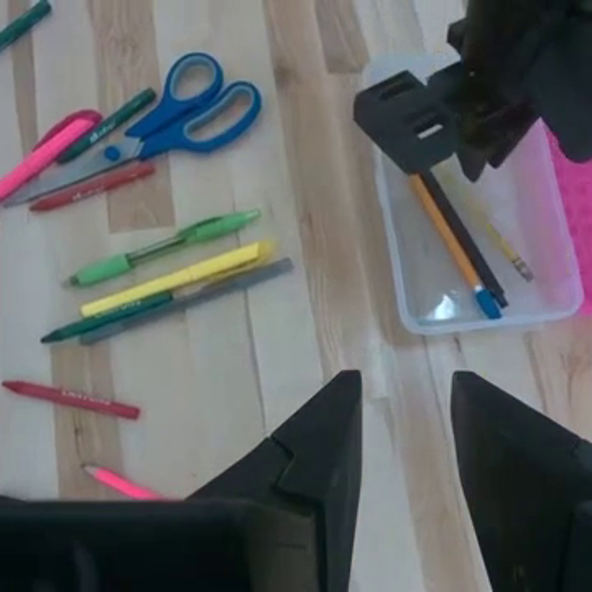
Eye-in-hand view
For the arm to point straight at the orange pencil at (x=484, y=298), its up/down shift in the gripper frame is 8cm down.
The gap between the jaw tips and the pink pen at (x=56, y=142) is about 37cm.
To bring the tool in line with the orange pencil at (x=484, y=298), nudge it right.
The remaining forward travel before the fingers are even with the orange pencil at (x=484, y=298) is 27cm.
